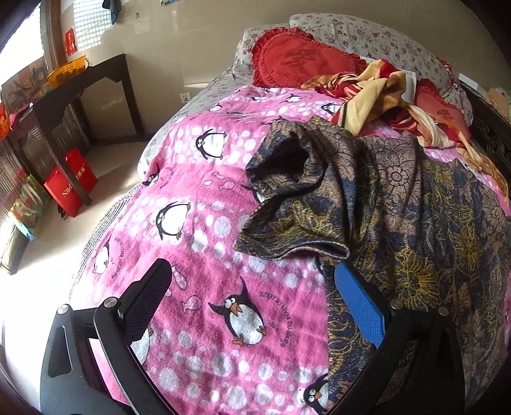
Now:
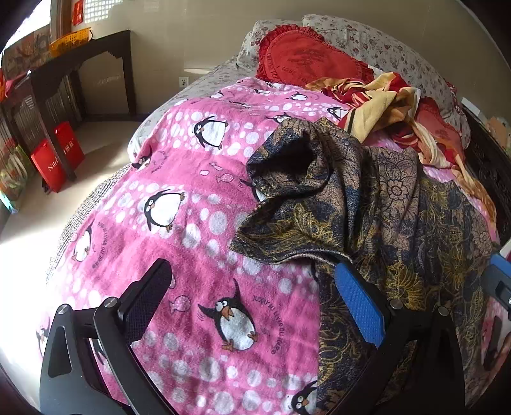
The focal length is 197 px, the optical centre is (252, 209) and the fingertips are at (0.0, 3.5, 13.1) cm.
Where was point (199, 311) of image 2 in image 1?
[210, 309]
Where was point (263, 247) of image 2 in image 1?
[265, 245]
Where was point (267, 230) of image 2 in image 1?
[269, 229]
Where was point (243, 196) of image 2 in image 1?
[244, 200]
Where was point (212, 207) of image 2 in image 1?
[216, 213]
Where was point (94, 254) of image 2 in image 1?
[113, 266]
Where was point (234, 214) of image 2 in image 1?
[237, 217]
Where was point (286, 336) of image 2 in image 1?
[295, 329]
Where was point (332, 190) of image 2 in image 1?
[328, 184]
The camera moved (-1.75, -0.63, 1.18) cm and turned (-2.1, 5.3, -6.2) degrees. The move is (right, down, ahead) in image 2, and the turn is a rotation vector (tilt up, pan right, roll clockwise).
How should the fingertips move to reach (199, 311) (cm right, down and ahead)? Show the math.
Same point in image 1: (210, 309)
Lens distortion: large, but it mostly cancels out here
With the camera's turn undone = (210, 309) rotated by (2.1, -5.3, 6.2) degrees = (181, 297)
Shift in x = 181 − 199 = -18 px
Pixels from centre = 181 − 252 = -71 px
Depth = (focal length × move right − pixels from centre × move ahead) / shift = (197 × (-1.75) − (-71) × 1.18) / (-18) = (-344.75 − (-83.78)) / (-18) = -260.97 / (-18) = 14.5 cm
Right of the camera ≈ -4.5 cm
Down from the camera ≈ 8.6 cm
Offset = (right, down, depth) − fingertips = (-4.5, 8.6, 14.5) − (0.0, 3.5, 13.1) = (-4.5, 5.1, 1.4) cm
Between the fingers? no
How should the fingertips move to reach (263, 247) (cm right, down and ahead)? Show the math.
Same point in image 1: (265, 245)
Lens distortion: small
With the camera's turn undone = (265, 245) rotated by (2.1, -5.3, 6.2) degrees = (243, 238)
Shift in x = 243 − 263 = -20 px
Pixels from centre = 243 − 252 = -9 px
Depth = (focal length × move right − pixels from centre × move ahead) / shift = (197 × (-1.75) − (-9) × 1.18) / (-20) = (-344.75 − (-10.62)) / (-20) = -334.13 / (-20) = 16.7 cm
Right of the camera = (x − centre x) × depth / focal length = (263 − 252) × 16.7 / 197 = 0.9 cm
Down from the camera = (y − centre y) × depth / focal length = (247 − 209) × 16.7 / 197 = 3.2 cm
Offset = (right, down, depth) − fingertips = (0.9, 3.2, 16.7) − (0.0, 3.5, 13.1) = (0.9, -0.3, 3.6) cm
Between the fingers? no
